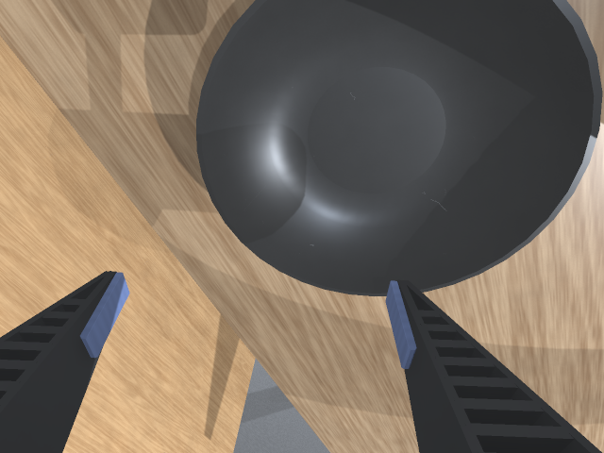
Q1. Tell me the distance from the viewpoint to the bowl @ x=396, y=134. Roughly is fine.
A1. 22 centimetres

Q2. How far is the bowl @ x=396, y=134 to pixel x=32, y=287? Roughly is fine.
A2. 54 centimetres

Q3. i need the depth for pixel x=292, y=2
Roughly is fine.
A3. 16 centimetres

